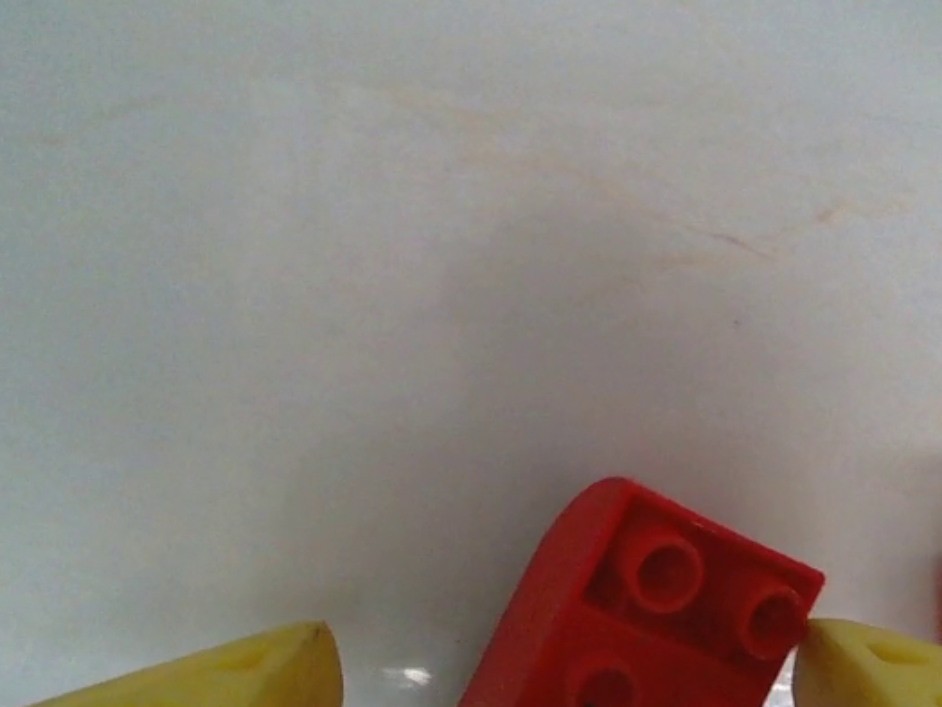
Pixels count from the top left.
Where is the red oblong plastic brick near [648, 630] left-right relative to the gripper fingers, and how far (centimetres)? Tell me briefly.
For the red oblong plastic brick near [648, 630]: 1.0 cm to the right.
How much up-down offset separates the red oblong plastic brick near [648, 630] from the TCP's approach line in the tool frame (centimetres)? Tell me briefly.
Go 1.1 cm up.
